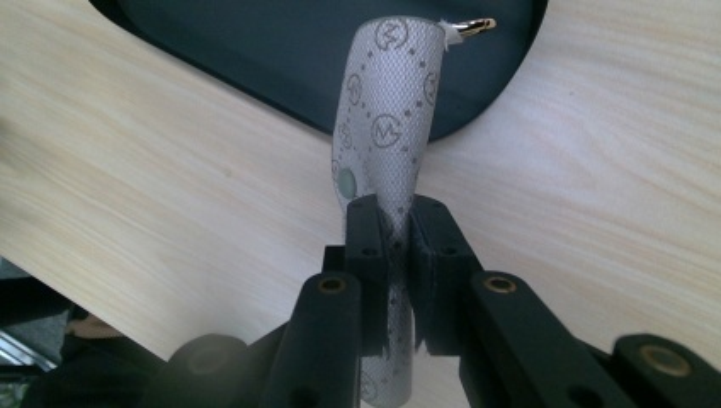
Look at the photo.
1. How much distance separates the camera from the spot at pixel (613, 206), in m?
about 0.196m
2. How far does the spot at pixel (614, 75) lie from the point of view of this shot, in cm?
about 18.9cm
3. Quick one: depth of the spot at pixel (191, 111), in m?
about 0.249m
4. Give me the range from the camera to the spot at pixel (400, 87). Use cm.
about 8.5cm
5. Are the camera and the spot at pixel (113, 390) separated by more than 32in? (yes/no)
no
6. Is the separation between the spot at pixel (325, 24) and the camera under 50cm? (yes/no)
yes
